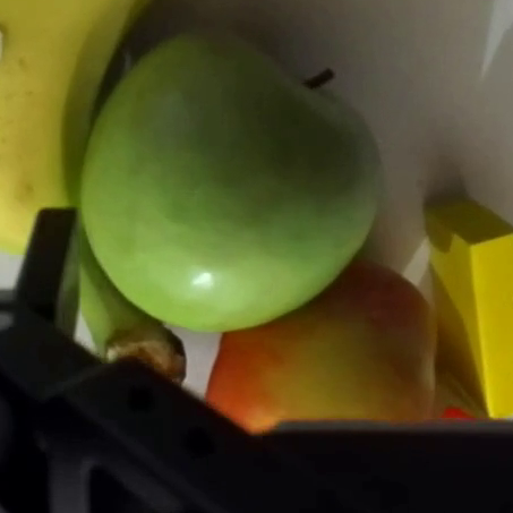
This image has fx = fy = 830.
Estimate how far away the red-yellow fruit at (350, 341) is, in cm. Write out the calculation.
True size ≈ 5.6 cm
Edges: (219, 350), (436, 336)
Apparent size = √((436 - 219)² + (350 - 336)²) = 217 px
Distance = focal length · true size / apparent size = 830 · 5.6 / 217 = 21.4 cm
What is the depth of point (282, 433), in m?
0.097
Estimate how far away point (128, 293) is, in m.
0.195
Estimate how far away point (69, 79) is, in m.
0.199
